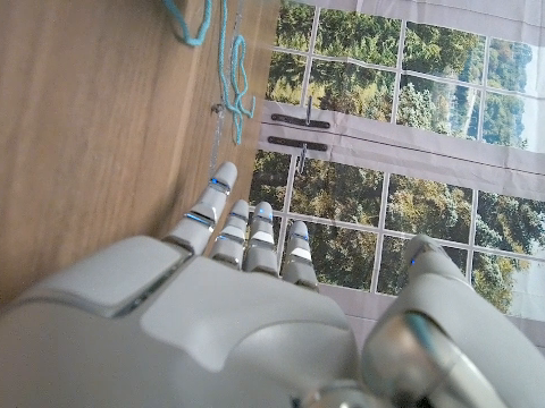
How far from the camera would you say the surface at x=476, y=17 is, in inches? about 21.5 inches
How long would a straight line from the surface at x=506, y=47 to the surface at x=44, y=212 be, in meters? about 0.826 meters
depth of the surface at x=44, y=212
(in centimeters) about 9.8 centimeters
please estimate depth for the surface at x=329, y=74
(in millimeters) about 554 millimeters
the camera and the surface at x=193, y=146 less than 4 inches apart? no
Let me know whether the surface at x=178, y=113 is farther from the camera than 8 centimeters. yes
